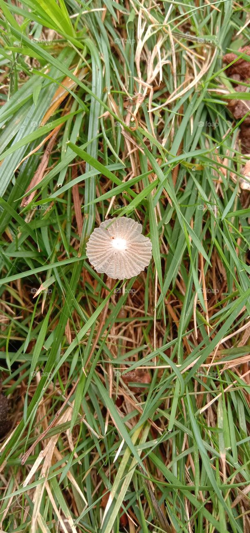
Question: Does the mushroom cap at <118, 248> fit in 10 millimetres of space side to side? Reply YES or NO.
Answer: NO

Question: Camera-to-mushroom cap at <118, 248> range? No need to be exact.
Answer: 166 millimetres

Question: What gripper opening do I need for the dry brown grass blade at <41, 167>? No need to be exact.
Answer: 3 millimetres

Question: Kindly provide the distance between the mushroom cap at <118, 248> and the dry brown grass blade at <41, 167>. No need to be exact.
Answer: 47 millimetres

